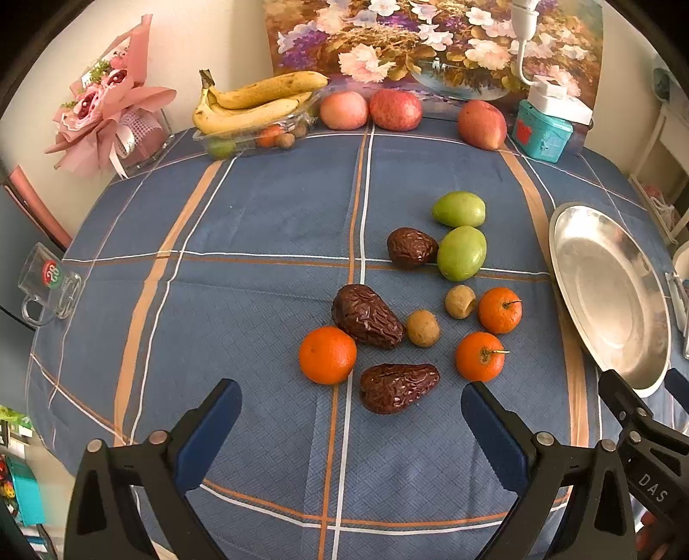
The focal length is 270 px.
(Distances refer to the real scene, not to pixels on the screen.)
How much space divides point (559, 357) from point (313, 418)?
0.692 feet

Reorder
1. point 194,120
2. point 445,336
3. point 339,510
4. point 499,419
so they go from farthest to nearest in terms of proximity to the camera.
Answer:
point 194,120 → point 445,336 → point 339,510 → point 499,419

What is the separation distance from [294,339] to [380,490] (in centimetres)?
13.0

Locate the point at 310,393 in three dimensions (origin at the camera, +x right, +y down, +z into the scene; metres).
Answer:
(-0.027, 0.065, 0.180)

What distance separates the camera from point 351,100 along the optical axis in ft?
0.964

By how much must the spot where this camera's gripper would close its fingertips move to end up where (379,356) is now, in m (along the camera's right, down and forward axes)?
(0.023, 0.005, 0.060)

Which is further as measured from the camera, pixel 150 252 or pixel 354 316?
pixel 150 252

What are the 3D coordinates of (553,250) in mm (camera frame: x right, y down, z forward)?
(185, -47, 184)

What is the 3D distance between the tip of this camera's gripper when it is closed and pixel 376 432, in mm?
67

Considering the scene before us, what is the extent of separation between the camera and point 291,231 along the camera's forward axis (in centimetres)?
25.0

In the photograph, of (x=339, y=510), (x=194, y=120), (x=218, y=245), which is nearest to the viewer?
(x=339, y=510)

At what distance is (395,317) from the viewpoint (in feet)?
0.606

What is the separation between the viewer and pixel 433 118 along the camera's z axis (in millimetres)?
348

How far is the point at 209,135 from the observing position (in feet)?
0.931

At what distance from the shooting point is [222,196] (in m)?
0.288

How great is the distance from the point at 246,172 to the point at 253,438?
1.032 feet

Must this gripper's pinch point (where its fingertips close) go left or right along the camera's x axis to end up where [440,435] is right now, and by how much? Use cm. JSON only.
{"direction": "right", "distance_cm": 6.4}

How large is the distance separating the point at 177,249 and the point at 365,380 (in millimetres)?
253

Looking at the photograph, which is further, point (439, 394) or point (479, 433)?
point (439, 394)

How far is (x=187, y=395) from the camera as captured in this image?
0.600 feet

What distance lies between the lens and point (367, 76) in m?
0.303

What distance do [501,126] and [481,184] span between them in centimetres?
11.8

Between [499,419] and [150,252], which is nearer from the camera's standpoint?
[499,419]

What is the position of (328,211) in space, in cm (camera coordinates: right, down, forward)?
(-2.1, -9.2, 25.7)

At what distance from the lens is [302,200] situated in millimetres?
268

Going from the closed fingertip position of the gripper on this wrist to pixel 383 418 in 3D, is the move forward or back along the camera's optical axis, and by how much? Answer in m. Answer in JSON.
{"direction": "forward", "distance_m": 0.040}

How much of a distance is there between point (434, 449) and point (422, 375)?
56 millimetres
